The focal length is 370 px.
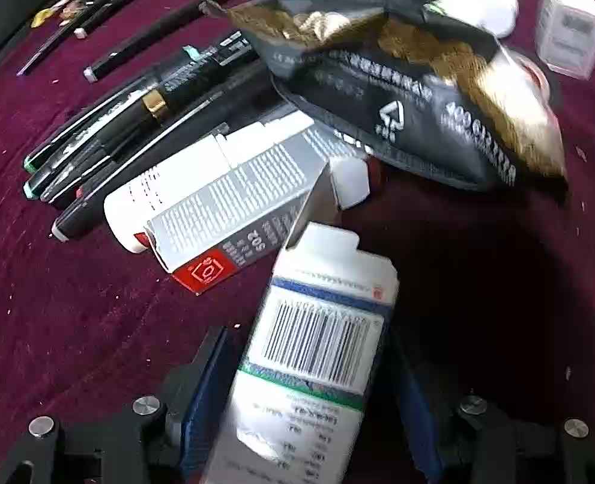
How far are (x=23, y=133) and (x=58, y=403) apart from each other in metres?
0.25

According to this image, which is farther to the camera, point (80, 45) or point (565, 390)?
point (80, 45)

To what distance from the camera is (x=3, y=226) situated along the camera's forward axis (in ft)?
0.68

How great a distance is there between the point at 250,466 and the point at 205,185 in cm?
9.5

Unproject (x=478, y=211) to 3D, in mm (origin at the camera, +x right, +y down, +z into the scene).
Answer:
(74, -13, 138)

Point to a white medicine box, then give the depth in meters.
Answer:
(304, 376), 0.087 meters

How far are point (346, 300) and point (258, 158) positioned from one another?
63mm

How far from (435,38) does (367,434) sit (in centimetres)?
12.7

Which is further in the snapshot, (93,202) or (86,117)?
(86,117)

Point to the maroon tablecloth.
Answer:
[4,304]

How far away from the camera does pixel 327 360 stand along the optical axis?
88 millimetres

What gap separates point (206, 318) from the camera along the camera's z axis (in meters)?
0.14

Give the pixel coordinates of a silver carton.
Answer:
[232,208]

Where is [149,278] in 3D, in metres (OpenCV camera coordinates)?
(-0.068, 0.017, 0.159)

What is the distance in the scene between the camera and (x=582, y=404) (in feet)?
0.32

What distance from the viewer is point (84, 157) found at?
0.596ft

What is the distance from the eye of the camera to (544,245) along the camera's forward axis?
125mm

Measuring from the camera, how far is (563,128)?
0.473 feet

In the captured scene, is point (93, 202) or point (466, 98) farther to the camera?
point (93, 202)

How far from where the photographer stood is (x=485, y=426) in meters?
0.06
